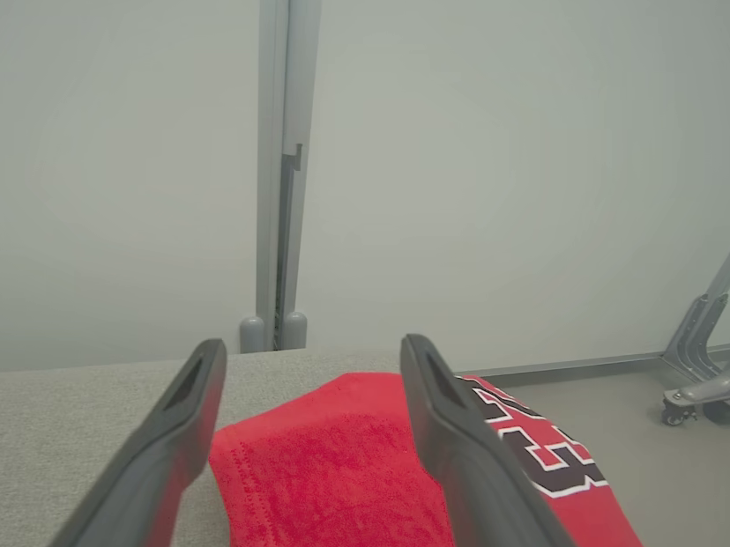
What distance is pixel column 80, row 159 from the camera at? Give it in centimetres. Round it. approx. 50 cm
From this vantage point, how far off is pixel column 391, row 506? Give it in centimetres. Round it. approx. 18 cm
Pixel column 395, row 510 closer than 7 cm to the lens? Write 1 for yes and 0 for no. 0
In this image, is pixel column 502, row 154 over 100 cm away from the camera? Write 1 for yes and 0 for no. 0
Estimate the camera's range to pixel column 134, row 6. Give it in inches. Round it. approx. 18 in
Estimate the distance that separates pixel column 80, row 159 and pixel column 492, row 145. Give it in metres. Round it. approx. 0.56 m
